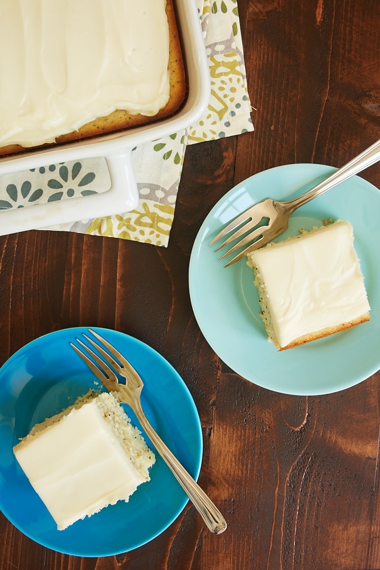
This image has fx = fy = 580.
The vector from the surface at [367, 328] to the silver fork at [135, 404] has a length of 0.173 m.
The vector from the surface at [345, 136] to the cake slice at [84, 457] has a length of 0.291 m.
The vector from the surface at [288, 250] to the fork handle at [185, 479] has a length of 0.174 m.
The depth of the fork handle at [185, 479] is 0.405 m.
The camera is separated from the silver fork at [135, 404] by 0.415 m.
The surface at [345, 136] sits 0.413 m from the camera.
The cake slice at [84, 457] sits 0.400 m from the camera.
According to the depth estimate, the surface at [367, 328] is 0.409 m from the camera.
